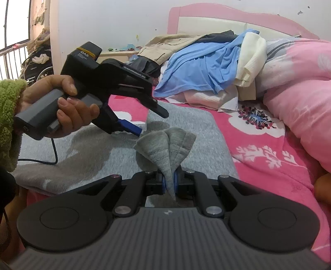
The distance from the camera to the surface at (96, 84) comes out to 19.8 cm.
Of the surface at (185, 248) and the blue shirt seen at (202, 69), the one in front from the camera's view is the surface at (185, 248).
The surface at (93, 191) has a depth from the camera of 7.1 cm.
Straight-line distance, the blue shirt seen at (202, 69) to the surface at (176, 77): 8.7 cm.
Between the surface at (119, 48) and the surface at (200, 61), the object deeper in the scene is the surface at (119, 48).
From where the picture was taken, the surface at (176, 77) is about 40.8 cm away.
